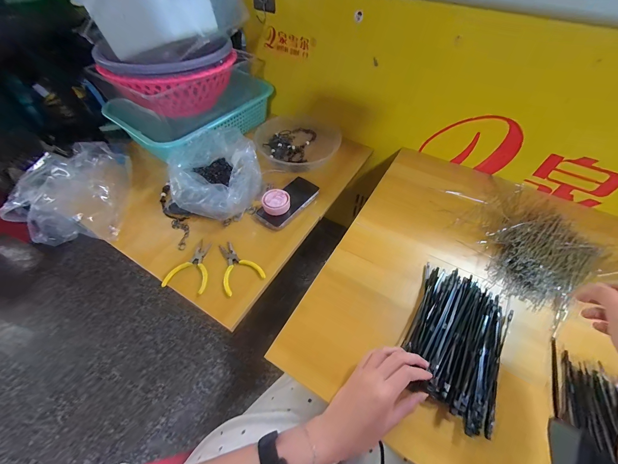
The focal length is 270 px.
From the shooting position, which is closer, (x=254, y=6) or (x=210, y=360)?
(x=254, y=6)

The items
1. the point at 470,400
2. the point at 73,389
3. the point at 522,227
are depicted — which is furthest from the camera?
the point at 73,389

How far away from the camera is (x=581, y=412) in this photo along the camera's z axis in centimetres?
34.4

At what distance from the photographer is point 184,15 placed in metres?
0.524

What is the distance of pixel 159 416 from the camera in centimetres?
77.6

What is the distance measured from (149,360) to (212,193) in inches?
26.34

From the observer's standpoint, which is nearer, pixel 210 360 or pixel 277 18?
pixel 277 18

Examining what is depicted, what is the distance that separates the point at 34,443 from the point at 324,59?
4.165 feet

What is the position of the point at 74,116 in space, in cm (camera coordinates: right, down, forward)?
(-116.7, -57.4, 133.8)

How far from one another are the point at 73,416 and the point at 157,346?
0.865ft

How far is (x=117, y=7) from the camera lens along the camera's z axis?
50.3 cm

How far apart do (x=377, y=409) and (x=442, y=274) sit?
9.55 inches

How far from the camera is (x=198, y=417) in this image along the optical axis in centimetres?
78.0

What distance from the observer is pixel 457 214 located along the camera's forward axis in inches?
21.76

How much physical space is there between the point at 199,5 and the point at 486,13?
610 millimetres

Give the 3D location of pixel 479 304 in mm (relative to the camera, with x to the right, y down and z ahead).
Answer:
(265, 112, 418)

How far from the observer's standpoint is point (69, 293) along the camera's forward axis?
978 mm

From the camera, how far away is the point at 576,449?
237 millimetres

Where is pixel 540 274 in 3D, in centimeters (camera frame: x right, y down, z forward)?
(38.4, 7.0, 44.6)

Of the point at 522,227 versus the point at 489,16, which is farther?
the point at 489,16

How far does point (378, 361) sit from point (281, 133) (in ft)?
2.127

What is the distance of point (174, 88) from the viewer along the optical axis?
57.2cm

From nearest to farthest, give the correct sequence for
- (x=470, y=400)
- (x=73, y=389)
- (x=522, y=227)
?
1. (x=470, y=400)
2. (x=522, y=227)
3. (x=73, y=389)
